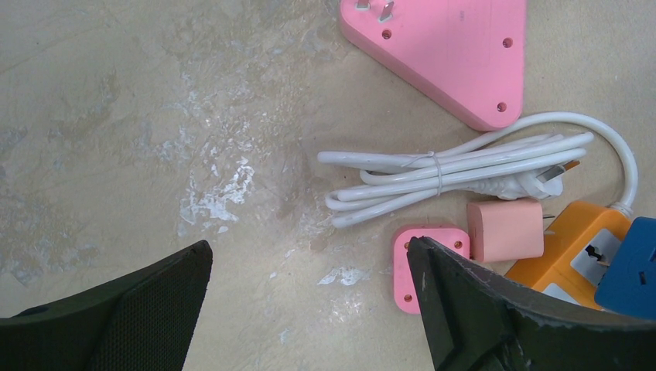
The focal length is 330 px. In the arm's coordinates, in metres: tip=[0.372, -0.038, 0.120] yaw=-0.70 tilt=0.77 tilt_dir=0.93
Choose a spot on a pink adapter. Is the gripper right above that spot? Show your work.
Pink adapter: at (447, 42)
Spot straight below the gripper: (328, 210)
Offset right in the image ≈ 0.076 m
Offset up in the image ≈ 0.112 m
Image right, in the arm's axes = (cos(yaw), sin(yaw)) = (cos(-0.70), sin(-0.70)) = (0.765, -0.644)
Image up, in the arm's axes = (-sin(yaw), cos(yaw)) = (0.644, 0.765)
Move = offset right · image right + offset up · image up = 0.076 · (0.765, -0.644) + 0.112 · (0.644, 0.765) = (0.130, 0.037) m
New position = tip + move = (0.372, -0.038) + (0.130, 0.037) = (0.502, -0.001) m
Distance to move = √(0.130² + 0.037²) = 0.135 m
Lined up (within 0.02 m)? 0.135 ≥ 0.02, so no
